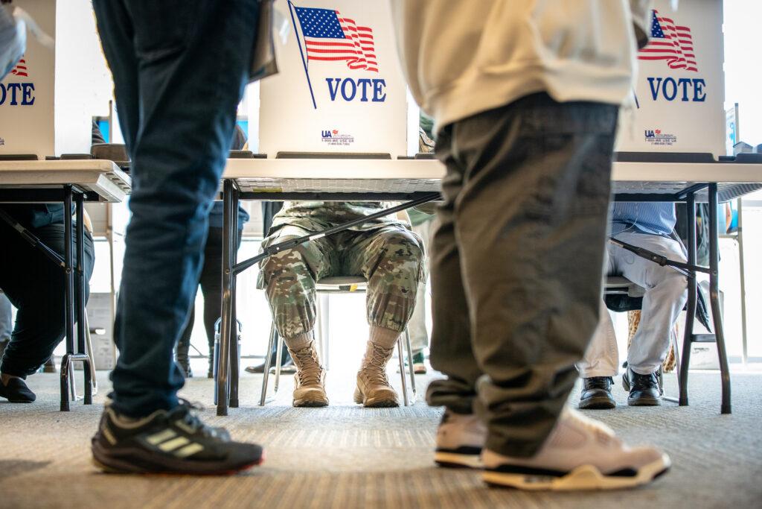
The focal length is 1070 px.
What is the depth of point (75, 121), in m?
3.268
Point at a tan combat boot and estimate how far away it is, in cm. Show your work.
Position in the image: (375, 378)
Endpoints: (375, 343), (376, 407)
Apparent size = √((376 − 375)² + (407 − 343)²) = 64 px
True size ≈ 18.7 cm
Distance from the camera = focal length × true size / apparent size = 1070 × 18.7 / 64 = 312.6 cm
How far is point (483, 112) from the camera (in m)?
1.874
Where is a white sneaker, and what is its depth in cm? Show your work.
Position in the image: (577, 460)
Endpoints: (484, 465), (667, 457)
Apparent size = √((667 − 484)² + (465 − 457)²) = 183 px
True size ≈ 31.2 cm
Distance from the camera = focal length × true size / apparent size = 1070 × 31.2 / 183 = 182.4 cm
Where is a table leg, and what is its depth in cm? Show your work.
Position in the image: (225, 301)
Endpoints: (223, 413), (228, 180)
Apparent size = √((228 − 223)² + (413 − 180)²) = 233 px
True size ≈ 63.4 cm
Distance from the camera = focal length × true size / apparent size = 1070 × 63.4 / 233 = 291.2 cm
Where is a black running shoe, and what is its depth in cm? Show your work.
Position in the image: (169, 446)
Endpoints: (93, 438), (263, 453)
Apparent size = √((263 − 93)² + (453 − 438)²) = 171 px
True size ≈ 31.0 cm
Distance from the camera = focal length × true size / apparent size = 1070 × 31.0 / 171 = 194.0 cm
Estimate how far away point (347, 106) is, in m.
2.829
